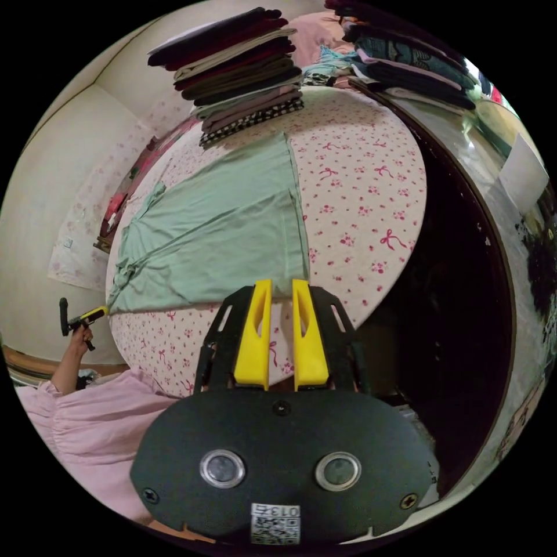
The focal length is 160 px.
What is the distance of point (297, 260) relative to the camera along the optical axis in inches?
8.25

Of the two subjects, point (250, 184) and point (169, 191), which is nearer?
point (250, 184)

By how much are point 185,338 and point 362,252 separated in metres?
0.31

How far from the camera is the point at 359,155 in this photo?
0.717ft

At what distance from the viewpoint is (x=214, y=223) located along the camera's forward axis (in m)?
0.29

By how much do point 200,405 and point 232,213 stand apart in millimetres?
290

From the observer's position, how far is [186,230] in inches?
12.40

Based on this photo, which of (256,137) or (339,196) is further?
(256,137)

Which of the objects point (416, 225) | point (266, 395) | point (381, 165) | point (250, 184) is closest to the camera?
point (266, 395)

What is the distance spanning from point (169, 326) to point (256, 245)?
23.6 centimetres

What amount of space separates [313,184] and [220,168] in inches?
10.30

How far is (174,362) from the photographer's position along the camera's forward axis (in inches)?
9.95

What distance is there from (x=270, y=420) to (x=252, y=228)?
24.8 cm

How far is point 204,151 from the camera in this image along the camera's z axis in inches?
17.04

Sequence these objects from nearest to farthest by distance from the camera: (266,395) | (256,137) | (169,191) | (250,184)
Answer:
(266,395) → (250,184) → (256,137) → (169,191)

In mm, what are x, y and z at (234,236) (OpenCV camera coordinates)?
(-72, -78, 259)

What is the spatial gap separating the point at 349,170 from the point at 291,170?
0.10 m

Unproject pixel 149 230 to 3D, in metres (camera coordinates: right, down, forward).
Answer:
(-0.392, -0.162, 0.399)

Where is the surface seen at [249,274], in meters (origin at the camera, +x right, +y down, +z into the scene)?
(-0.039, -0.012, 0.230)

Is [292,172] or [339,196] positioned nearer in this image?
[339,196]

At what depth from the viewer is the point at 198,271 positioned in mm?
270

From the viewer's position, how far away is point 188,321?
259 millimetres

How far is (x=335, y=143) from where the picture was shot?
9.59 inches
